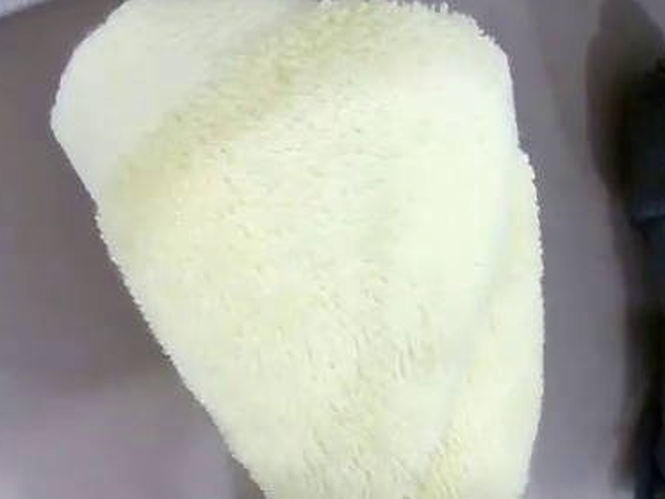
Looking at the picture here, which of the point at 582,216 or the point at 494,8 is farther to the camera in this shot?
the point at 582,216

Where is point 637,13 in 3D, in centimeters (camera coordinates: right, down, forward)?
(10.9, -8.9, 20.8)

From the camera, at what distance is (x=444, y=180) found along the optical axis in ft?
0.285

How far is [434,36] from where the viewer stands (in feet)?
0.285

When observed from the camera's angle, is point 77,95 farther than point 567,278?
No

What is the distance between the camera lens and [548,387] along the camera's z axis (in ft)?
0.720

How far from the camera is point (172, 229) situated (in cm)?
8.6

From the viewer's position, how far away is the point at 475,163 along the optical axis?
0.288ft

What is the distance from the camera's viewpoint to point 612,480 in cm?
24.6

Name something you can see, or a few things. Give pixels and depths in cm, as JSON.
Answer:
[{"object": "pale yellow rolled terry towel", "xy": [336, 302], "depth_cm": 8.8}]

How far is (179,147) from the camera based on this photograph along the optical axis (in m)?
0.085

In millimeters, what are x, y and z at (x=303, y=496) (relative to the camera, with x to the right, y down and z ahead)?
(-5, 38, 95)

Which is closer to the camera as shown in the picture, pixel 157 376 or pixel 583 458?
pixel 157 376

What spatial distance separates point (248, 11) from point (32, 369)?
11.0 cm

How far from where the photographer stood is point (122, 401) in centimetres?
16.3

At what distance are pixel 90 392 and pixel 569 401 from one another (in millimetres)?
168

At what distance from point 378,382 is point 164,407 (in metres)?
0.096
